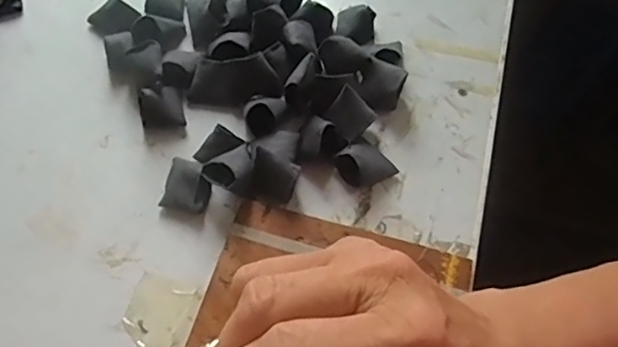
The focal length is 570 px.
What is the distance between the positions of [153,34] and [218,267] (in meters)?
0.223

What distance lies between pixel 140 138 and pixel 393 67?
0.220 metres

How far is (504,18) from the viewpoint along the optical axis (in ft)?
1.713

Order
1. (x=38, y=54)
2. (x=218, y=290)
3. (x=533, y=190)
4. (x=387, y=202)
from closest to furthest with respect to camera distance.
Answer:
1. (x=218, y=290)
2. (x=387, y=202)
3. (x=38, y=54)
4. (x=533, y=190)

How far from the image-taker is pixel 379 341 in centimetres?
15.5

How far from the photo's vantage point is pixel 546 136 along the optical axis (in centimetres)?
93.5

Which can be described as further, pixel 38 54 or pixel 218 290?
pixel 38 54

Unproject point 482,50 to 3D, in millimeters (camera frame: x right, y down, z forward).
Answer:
(156, -110, 510)

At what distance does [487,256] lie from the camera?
3.848 ft

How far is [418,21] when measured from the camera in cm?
52.9

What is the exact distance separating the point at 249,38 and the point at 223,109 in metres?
0.072

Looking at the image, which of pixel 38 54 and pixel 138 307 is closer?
pixel 138 307

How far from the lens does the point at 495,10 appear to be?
1.737ft

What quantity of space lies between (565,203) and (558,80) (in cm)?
27.9

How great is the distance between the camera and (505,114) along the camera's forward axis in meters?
0.948

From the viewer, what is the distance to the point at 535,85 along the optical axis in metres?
0.870

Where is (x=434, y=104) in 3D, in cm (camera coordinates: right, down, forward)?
(10.7, -5.9, 48.3)

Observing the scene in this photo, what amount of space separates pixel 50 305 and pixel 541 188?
864mm

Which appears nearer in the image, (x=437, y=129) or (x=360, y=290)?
(x=360, y=290)

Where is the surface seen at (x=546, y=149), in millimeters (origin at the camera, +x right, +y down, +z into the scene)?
(402, -41, 957)

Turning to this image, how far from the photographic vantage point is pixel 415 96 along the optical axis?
0.488 meters

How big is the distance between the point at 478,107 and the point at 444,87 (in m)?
0.034

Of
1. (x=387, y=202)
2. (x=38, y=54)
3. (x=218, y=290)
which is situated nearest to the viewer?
(x=218, y=290)
